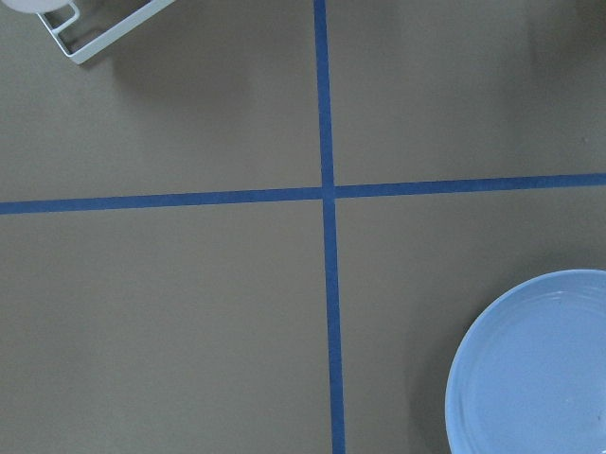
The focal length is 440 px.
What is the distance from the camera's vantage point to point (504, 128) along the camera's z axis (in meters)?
0.317

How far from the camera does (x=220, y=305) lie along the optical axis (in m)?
0.307

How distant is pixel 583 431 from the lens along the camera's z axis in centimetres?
30.8

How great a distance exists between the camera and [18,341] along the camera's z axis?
0.300m

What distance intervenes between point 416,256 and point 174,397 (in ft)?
0.636

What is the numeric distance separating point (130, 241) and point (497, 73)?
288 mm

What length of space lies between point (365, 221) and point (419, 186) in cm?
4.6

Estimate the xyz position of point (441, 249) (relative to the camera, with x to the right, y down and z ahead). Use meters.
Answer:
(0.098, 0.014, 0.312)

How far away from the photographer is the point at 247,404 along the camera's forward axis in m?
0.305

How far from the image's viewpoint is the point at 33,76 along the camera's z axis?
311mm

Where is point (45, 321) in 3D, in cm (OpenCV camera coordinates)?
(-17.6, 6.3, 30.1)

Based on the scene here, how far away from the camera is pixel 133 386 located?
11.87 inches

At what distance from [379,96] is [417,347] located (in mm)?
180

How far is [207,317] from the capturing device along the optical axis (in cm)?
30.6

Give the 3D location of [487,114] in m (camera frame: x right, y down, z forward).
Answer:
(0.132, -0.083, 0.317)

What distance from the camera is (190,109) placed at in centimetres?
31.1

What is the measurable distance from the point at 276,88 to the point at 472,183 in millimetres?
155

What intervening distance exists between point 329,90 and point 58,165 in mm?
198
